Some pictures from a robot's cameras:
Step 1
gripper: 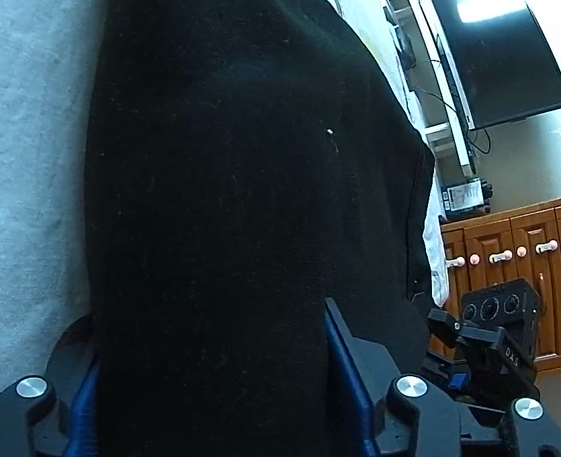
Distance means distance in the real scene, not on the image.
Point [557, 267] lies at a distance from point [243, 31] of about 157.6 centimetres.
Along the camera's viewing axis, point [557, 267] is 128.0 centimetres out.
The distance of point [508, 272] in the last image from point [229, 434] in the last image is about 154.9 centimetres.
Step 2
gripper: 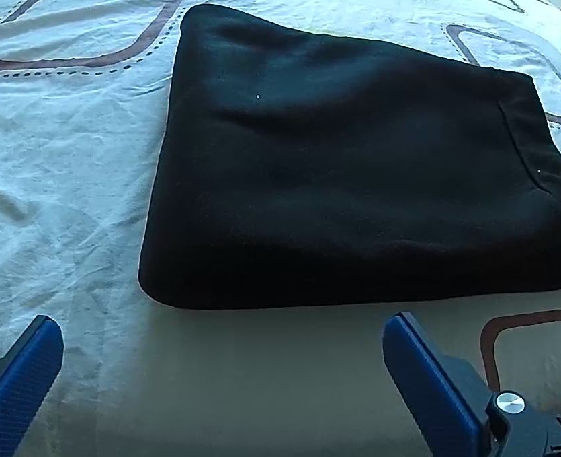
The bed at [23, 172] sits 22.2 centimetres from the camera.
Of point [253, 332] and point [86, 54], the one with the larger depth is point [86, 54].
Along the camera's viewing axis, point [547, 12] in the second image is 82.7 centimetres out.
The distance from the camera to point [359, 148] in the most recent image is 21.4 centimetres.
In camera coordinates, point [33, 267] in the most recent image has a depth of 18.4 centimetres.
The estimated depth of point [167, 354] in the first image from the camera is 8.6 centimetres.
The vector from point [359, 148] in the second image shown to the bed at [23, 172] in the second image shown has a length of 20.2 centimetres.
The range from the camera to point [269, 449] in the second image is 16.3 centimetres.
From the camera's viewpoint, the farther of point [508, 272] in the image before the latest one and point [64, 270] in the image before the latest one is point [508, 272] in the image before the latest one.
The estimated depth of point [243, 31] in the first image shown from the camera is 11.4 centimetres.
